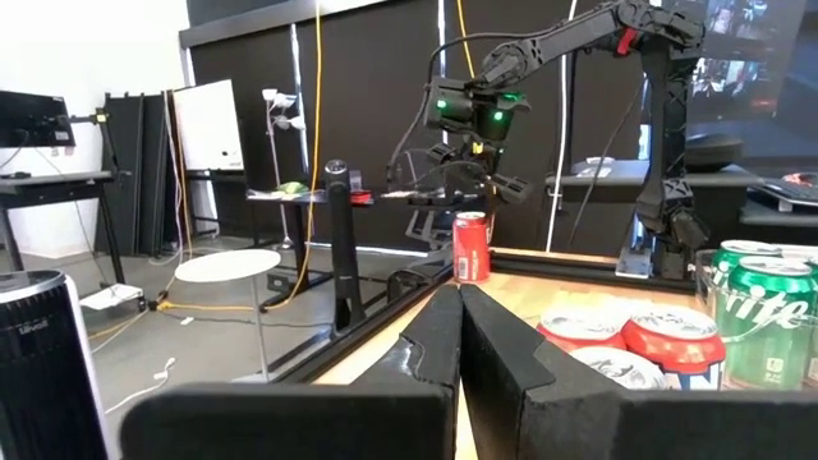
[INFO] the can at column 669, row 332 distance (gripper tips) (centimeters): 24.6
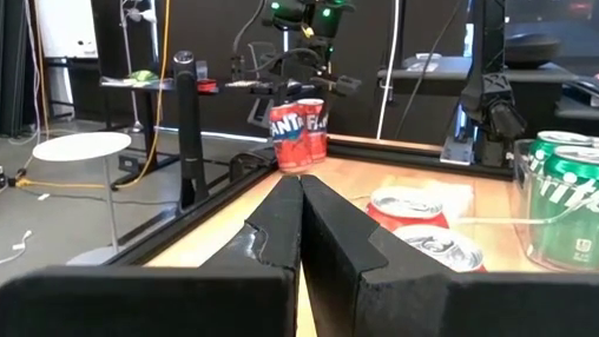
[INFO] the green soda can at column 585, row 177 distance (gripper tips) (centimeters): 42.1
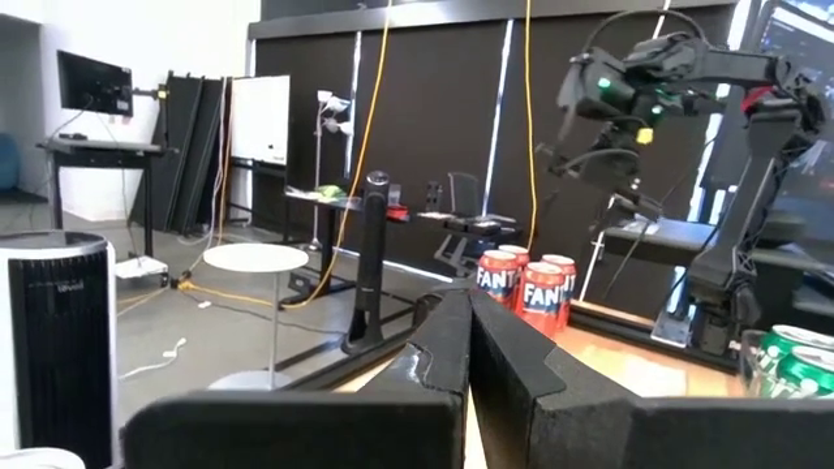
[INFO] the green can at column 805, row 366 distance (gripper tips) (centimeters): 44.9
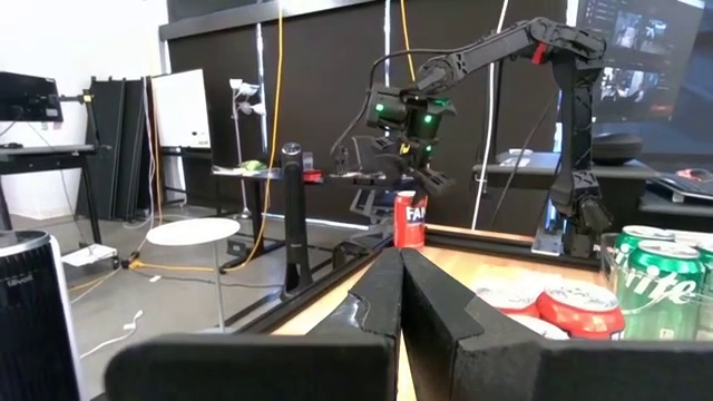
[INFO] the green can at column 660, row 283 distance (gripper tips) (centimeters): 44.2
